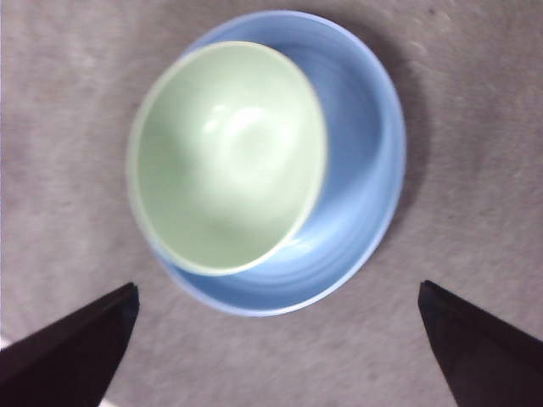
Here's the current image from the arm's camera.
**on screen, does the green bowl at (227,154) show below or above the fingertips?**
above

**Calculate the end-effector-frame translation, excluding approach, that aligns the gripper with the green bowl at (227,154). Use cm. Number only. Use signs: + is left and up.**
3.9, 0.0

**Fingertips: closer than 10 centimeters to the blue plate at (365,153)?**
no

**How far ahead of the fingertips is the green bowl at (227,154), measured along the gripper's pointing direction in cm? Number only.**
18.2

